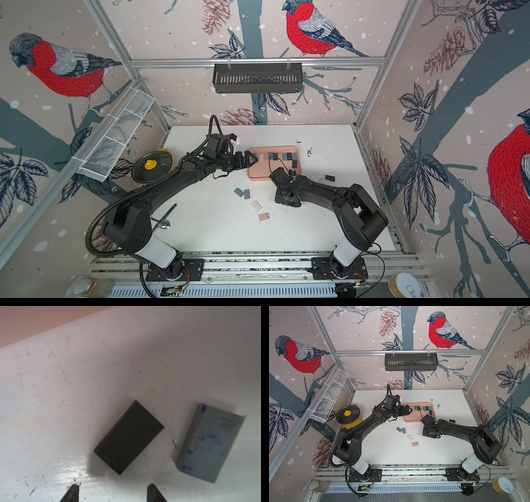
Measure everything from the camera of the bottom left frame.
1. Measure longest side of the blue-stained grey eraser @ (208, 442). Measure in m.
approx. 0.044 metres
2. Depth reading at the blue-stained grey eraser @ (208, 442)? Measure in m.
approx. 0.089 metres
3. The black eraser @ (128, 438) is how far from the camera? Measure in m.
approx. 0.097 metres
